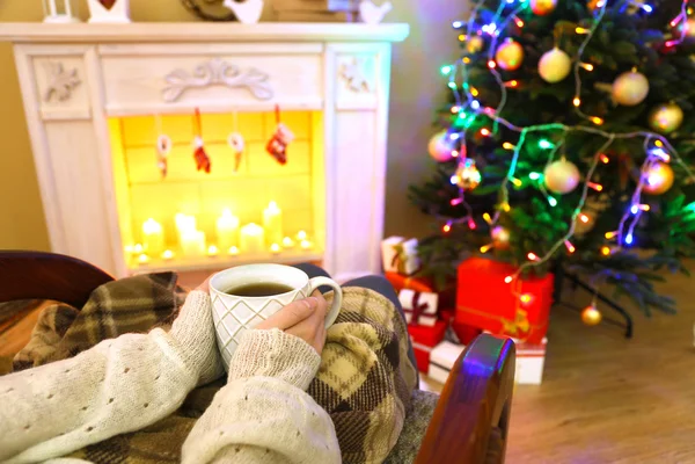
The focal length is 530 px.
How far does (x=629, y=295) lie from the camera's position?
1565 mm

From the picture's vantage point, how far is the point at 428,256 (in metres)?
1.80

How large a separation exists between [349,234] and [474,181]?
532mm

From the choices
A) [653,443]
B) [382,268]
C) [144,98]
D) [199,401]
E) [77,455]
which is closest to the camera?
[77,455]

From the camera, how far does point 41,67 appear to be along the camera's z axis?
1540 millimetres

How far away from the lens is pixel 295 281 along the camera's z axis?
0.64 meters

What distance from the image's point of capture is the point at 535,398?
156 centimetres

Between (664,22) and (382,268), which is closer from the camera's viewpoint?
(664,22)

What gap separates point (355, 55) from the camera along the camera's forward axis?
174cm

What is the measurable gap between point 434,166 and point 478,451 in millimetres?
1782

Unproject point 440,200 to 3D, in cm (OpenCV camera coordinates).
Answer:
(33, -11, 186)

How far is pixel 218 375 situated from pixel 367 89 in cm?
133

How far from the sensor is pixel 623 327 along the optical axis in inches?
76.1

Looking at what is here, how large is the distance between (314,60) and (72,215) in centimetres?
92

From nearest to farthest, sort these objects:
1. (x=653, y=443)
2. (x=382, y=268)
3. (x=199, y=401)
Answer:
(x=199, y=401) < (x=653, y=443) < (x=382, y=268)

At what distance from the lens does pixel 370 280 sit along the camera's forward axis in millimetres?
922

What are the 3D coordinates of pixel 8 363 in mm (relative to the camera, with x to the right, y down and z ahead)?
(-506, 196, 793)

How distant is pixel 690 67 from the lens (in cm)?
146

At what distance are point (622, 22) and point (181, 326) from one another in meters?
1.42

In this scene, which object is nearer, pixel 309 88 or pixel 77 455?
pixel 77 455

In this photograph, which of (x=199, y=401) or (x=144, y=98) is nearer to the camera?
(x=199, y=401)

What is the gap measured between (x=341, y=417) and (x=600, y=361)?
4.71 feet

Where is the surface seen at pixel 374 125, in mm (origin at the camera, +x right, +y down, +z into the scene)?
(95, -370, 1854)
